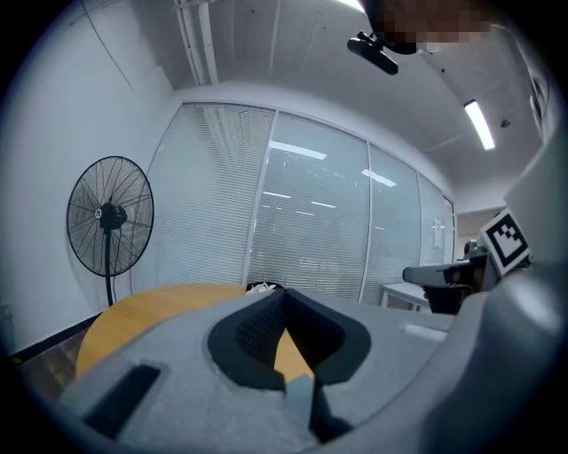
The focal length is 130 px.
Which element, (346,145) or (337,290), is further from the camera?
(346,145)

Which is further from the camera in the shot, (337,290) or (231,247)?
(337,290)

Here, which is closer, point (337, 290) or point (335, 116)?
point (337, 290)

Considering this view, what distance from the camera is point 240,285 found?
87.2 cm

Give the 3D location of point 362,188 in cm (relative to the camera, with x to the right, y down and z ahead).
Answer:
(82.7, -36.8, 126.0)

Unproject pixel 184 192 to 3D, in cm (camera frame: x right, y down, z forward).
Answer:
(-81.5, -25.2, 93.8)

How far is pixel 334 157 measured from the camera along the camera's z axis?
1.23 meters

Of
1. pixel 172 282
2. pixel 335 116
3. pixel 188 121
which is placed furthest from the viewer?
pixel 335 116

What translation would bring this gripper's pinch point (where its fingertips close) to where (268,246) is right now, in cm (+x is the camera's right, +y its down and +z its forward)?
(-12.5, 13.0, 91.5)

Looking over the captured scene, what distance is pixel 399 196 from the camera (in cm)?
138.3

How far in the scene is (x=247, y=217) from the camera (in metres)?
1.02

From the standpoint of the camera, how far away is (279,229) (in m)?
1.05

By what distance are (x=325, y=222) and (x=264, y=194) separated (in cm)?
57.2

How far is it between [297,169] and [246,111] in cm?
85.2

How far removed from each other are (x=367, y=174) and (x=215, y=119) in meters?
1.71

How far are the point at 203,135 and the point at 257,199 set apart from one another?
84.3cm

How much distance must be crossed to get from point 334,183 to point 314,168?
0.23m

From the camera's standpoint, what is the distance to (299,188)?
1.12 meters

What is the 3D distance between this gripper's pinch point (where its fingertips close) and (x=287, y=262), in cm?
96.6

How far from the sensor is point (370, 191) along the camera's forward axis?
50.19 inches

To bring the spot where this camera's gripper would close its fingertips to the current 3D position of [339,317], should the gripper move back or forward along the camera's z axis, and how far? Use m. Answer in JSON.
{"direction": "back", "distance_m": 0.046}

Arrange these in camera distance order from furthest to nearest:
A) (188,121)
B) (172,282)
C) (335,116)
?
(335,116), (188,121), (172,282)

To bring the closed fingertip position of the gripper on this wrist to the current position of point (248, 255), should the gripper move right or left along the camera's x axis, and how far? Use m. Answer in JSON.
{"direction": "left", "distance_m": 0.277}

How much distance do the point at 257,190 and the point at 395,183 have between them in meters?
1.70

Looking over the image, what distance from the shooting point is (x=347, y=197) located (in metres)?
1.21

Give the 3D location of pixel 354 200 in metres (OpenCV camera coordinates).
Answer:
(0.701, -0.224, 1.222)

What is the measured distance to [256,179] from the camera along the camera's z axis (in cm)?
106.0
